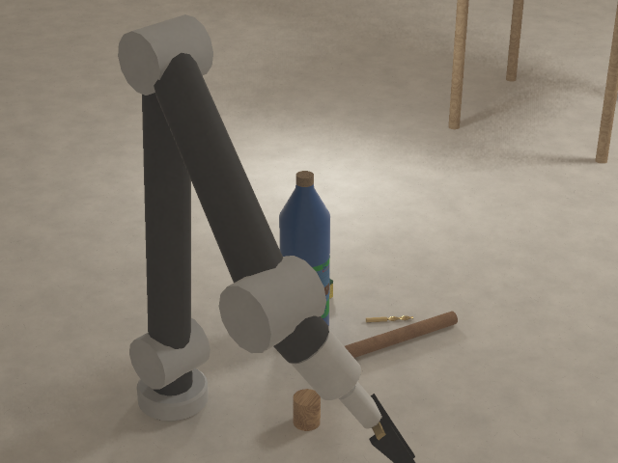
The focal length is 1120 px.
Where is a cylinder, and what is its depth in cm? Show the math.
Location: (306, 410)
Edge pixels: (307, 389), (307, 430)
Span in the image = 430 − 389 = 41 px
Physical span ≈ 6.5 cm
Distance from the camera = focal length × physical span ÷ span in the image = 1120 × 6.5 ÷ 41 = 177.6 cm
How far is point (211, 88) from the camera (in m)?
3.031
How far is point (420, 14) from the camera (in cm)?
358.0
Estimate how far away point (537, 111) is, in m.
2.897
